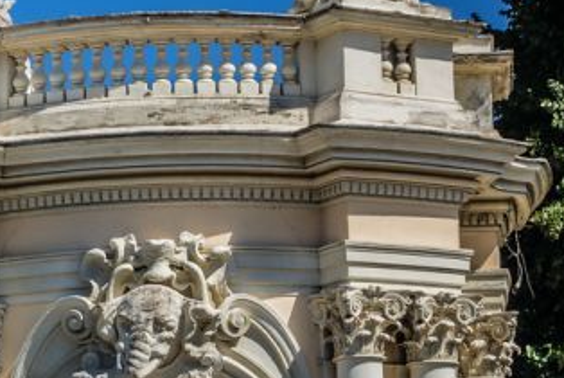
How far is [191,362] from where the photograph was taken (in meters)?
16.6

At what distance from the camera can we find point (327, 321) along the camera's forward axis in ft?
54.8

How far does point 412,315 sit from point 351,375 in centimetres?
75

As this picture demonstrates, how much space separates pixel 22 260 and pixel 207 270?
60.1 inches

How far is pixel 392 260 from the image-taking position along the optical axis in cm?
1682

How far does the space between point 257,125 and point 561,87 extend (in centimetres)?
980

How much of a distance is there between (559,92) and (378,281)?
9835mm

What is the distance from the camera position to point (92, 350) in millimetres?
16752

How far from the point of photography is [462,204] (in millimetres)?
17429

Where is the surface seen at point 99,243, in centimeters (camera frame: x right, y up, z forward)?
(-148, -44, 1689)

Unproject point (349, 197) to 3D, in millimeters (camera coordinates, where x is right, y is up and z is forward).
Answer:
(538, -65, 16773)

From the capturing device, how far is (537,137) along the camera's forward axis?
87.5 ft

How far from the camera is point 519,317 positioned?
89.5 ft

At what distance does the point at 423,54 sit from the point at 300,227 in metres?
1.77

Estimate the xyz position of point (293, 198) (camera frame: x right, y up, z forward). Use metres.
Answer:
(0.09, -0.08, 17.03)

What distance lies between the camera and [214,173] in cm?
1677

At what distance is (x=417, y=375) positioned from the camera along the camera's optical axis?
16.9 meters

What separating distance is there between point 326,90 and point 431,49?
0.99 metres
